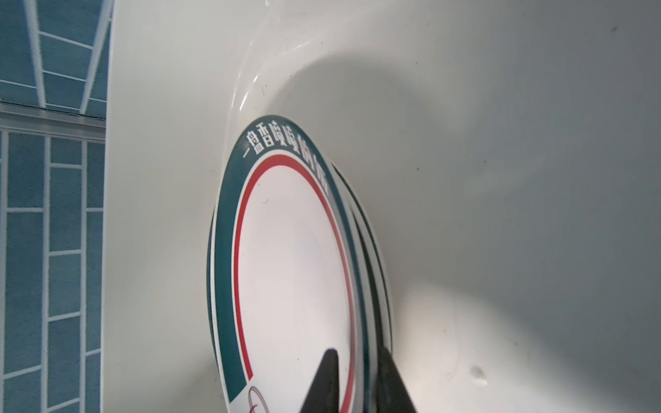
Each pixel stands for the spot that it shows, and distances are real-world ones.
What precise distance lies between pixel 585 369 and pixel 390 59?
0.122 m

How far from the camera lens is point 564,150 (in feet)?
0.253

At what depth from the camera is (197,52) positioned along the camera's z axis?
0.179m

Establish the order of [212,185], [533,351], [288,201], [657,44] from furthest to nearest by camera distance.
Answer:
[212,185]
[288,201]
[533,351]
[657,44]

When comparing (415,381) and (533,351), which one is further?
(415,381)

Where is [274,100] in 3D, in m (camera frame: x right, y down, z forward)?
(-0.038, -0.069, 0.195)

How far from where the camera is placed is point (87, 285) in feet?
1.582

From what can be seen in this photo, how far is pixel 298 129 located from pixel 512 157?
7.8 cm

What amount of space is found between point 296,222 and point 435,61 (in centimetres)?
9.2

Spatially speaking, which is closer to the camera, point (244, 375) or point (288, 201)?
point (288, 201)

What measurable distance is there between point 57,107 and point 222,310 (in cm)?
44.7

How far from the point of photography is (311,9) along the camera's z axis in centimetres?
15.0

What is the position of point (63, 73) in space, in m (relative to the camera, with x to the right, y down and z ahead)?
(-0.305, -0.144, 0.343)

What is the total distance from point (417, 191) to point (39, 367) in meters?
0.610

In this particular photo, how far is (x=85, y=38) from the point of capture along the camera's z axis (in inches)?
10.95

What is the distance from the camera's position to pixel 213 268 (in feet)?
0.645

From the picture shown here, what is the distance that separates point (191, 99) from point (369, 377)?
0.615ft

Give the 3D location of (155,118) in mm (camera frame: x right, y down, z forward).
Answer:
(-112, -53, 188)

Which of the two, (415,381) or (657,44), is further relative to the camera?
(415,381)

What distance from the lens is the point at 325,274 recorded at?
0.129 m

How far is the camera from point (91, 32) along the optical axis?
0.268 metres

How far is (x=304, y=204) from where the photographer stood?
0.135m

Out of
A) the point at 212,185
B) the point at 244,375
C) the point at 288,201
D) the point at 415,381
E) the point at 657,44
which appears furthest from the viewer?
the point at 212,185
